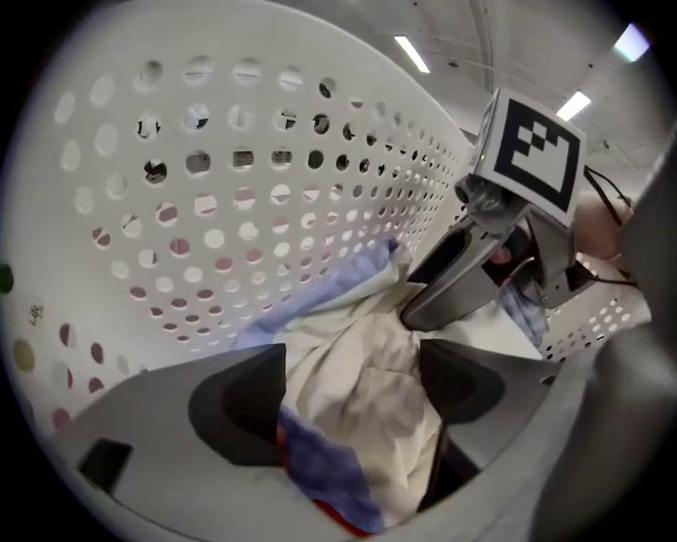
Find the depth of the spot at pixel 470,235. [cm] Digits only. 11.0
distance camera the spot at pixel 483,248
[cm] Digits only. 8.7
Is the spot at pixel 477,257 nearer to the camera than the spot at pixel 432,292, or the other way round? spot at pixel 477,257
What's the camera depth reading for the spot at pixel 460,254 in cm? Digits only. 10.8
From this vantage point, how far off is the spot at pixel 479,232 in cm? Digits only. 10.1
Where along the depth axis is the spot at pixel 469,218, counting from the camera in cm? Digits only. 13.0
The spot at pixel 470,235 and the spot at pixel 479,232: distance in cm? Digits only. 0.9
